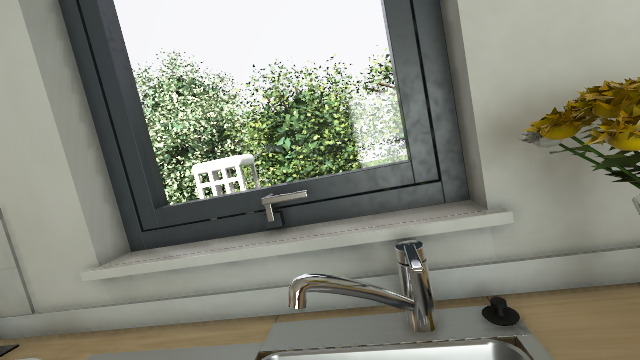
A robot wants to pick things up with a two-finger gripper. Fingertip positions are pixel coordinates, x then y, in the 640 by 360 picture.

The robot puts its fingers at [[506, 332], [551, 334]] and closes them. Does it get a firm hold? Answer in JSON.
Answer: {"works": false, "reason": "misses"}

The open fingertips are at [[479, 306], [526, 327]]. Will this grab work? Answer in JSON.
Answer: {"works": false, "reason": "blocked"}

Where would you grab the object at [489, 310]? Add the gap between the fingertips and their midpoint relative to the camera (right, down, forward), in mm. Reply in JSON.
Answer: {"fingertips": [[476, 313], [525, 315]], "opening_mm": 66, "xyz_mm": [287, 214, 443]}

